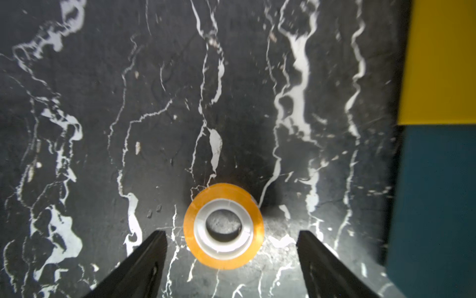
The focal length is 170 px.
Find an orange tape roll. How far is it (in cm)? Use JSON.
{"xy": [227, 256], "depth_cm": 10.8}
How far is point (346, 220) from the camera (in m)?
0.115
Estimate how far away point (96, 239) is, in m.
0.122
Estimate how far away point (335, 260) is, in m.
0.073
